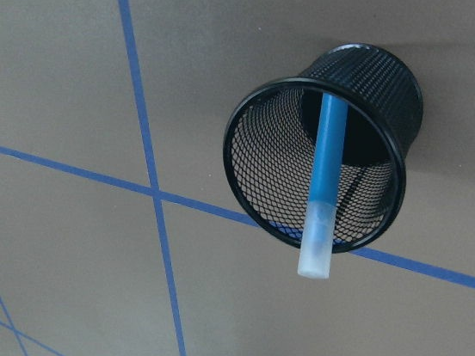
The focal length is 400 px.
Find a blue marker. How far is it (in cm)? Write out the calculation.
Pixel: (316, 247)
Edges: (310, 184), (337, 188)
Apparent span = √((337 - 310)² + (188 - 184)²) = 27 px
Actual span ≈ 1.4 cm
Depth = focal length × actual span / apparent span = 400 × 1.4 / 27 = 20.7 cm
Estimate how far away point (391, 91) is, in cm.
19.7
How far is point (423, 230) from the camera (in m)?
0.28
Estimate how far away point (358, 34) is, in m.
0.24
